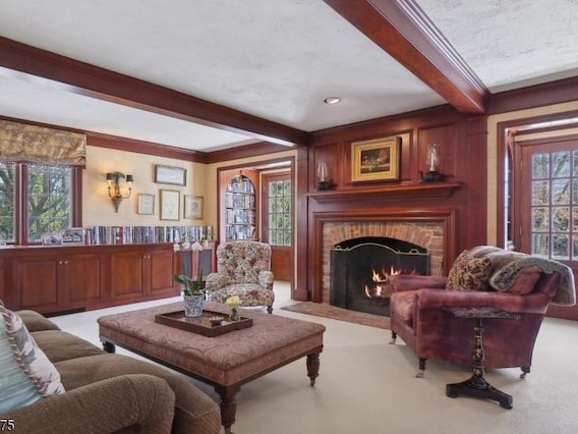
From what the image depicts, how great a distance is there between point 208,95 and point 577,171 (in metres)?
4.32

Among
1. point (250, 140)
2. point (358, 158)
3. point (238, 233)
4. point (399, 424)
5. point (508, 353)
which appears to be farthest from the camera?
point (238, 233)

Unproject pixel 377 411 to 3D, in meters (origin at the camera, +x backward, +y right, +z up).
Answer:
(-2.26, 0.53, -1.17)

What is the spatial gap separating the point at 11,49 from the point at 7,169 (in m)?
2.60

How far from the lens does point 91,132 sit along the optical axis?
17.1 ft

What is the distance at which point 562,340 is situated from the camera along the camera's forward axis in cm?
363

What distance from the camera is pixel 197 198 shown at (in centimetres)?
674

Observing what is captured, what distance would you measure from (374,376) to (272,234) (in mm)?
5076

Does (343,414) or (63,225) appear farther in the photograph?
(63,225)

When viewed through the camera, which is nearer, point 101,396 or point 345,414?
point 101,396

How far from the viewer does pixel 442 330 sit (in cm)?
275

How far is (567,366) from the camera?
9.80 feet

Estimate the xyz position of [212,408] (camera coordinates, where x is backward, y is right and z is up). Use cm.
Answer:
(-143, -30, -73)

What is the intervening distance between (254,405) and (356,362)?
3.51ft

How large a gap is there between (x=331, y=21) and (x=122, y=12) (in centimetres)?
132

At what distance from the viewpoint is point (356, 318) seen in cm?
443

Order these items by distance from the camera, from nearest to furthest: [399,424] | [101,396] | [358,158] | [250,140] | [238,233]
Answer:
1. [101,396]
2. [399,424]
3. [358,158]
4. [250,140]
5. [238,233]

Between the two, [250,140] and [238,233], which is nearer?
[250,140]

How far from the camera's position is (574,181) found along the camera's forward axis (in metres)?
4.45

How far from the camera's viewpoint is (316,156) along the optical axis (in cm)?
536

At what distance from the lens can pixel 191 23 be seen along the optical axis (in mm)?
2463

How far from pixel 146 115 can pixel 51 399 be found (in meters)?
3.94

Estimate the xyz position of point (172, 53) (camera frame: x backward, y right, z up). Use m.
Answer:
(-2.89, -0.91, 1.27)
